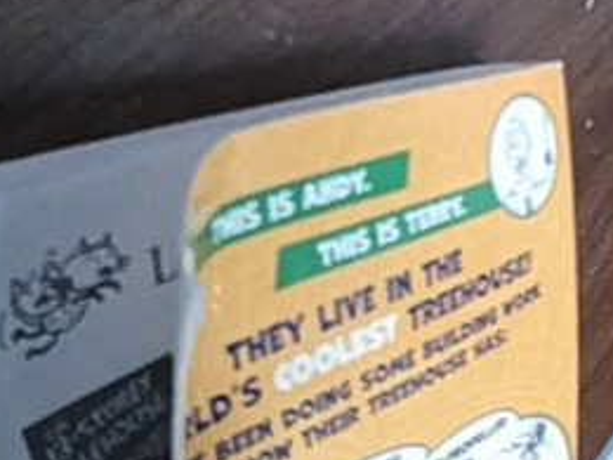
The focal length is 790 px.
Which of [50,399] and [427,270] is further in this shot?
[427,270]

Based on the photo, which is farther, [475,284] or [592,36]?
[592,36]

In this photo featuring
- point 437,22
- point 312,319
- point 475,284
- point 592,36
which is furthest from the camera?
point 592,36

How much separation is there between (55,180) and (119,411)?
3.0 cm

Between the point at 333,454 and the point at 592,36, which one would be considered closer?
the point at 333,454

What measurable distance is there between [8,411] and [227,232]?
0.120 ft

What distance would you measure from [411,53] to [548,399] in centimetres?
7.7

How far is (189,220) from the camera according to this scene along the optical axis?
0.100m

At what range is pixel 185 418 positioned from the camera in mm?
103

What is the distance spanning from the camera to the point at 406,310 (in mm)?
128

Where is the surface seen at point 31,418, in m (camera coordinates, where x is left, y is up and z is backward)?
(0.032, -0.022, -0.088)

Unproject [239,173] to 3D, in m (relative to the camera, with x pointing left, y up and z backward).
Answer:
(0.009, 0.007, -0.104)

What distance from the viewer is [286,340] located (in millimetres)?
112

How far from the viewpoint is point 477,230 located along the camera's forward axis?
137 mm

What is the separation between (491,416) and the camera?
0.147m

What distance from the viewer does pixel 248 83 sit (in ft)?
0.438

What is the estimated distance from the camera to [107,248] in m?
0.092

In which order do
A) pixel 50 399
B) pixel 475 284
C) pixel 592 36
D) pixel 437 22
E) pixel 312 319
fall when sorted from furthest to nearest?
pixel 592 36
pixel 437 22
pixel 475 284
pixel 312 319
pixel 50 399

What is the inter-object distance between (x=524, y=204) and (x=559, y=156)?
0.015m

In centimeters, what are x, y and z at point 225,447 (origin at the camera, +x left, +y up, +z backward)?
(1.1, -3.0, -10.7)

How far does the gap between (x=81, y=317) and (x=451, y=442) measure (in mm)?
78

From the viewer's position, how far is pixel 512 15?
0.570 feet

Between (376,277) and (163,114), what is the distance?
0.042 meters
